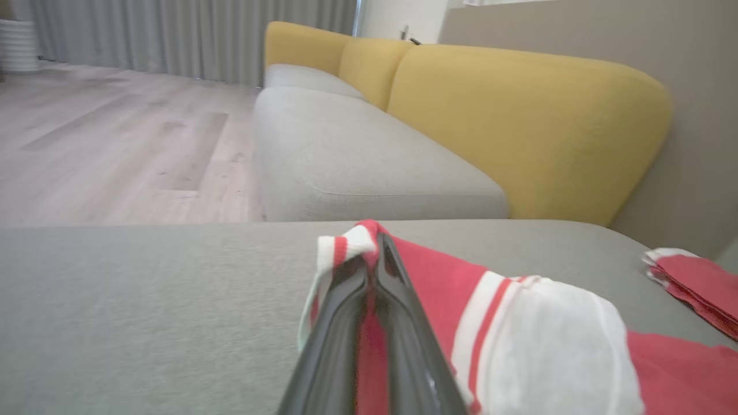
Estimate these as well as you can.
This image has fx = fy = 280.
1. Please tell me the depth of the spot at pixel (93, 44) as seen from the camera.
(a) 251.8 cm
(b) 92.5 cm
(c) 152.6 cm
a
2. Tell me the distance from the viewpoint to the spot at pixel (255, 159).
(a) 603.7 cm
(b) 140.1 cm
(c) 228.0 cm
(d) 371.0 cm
b
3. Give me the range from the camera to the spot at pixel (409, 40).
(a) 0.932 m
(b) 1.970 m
b
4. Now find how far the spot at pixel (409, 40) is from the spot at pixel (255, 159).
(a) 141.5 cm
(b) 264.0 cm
a
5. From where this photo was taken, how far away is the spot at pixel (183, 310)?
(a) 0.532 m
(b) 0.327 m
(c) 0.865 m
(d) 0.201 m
d
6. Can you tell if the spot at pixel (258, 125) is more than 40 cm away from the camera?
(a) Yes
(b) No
a
